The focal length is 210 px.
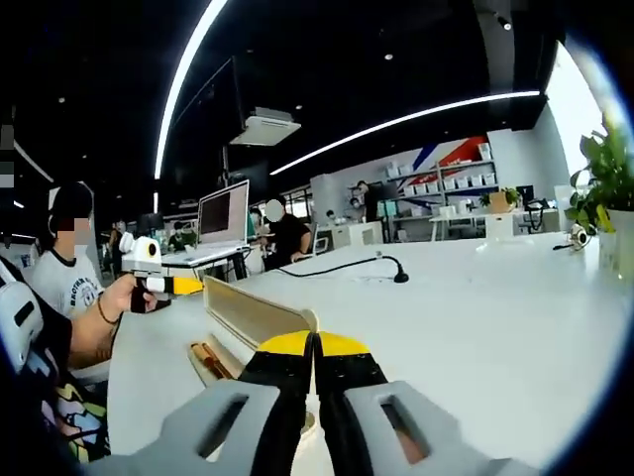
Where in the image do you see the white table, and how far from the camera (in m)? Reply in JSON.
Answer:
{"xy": [475, 307], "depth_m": 0.250}

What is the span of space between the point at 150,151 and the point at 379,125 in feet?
14.128

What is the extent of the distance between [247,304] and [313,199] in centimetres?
590.4

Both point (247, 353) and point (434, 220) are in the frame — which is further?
point (434, 220)

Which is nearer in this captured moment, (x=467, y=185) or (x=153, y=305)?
(x=153, y=305)

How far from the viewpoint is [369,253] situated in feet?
2.988

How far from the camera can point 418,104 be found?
3014mm

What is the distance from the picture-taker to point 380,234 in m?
4.204

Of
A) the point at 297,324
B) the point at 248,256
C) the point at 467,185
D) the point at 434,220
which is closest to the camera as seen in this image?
the point at 297,324

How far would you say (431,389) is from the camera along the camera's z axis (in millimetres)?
135

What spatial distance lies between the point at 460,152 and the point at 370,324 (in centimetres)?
516.9

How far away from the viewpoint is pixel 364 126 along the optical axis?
3.809m

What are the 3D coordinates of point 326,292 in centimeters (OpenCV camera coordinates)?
(2.9, 13.2, 49.0)

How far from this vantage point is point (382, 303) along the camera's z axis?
36.4 cm

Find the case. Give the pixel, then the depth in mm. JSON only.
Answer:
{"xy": [257, 315], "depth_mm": 189}

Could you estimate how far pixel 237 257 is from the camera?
34.02 inches

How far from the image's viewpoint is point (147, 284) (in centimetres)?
24.8

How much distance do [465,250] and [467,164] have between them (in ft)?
14.240

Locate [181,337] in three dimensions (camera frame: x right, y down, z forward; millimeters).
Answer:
(-244, 186, 296)
